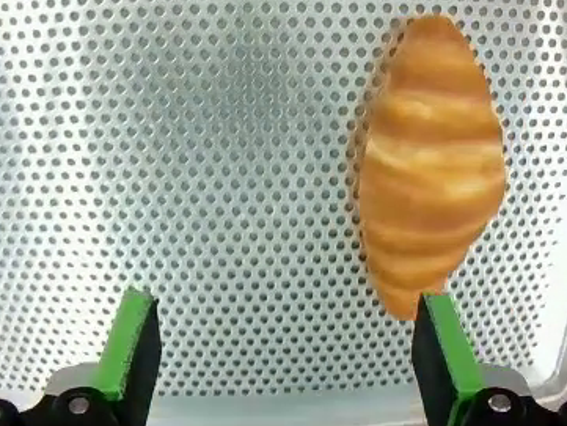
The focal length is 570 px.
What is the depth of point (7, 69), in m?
0.253
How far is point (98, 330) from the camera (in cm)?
29.3
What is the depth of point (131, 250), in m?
0.282
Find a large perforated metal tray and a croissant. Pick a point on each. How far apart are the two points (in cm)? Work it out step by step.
Large perforated metal tray: at (118, 58), depth ≈ 25.8 cm
Croissant: at (432, 161), depth ≈ 23.3 cm
Offset in the image plane ≈ 14.8 cm
Depth offset = 25.8 - 23.3 = 2.5 cm
Straight-line distance = √(offset in the image plane² + depth offset²) = √(14.8² + 2.5²) = 15.0 cm
